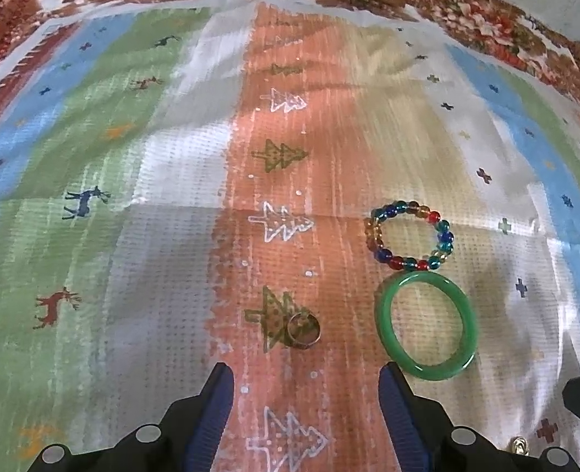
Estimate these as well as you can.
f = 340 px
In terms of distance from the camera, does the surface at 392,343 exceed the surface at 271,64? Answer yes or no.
No.
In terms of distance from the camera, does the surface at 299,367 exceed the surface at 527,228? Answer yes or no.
No.
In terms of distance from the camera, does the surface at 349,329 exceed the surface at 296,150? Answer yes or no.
No.
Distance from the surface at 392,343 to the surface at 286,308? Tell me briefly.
Measured in 3D, the distance from the surface at 286,308 to the surface at 392,343 is 66 millimeters.
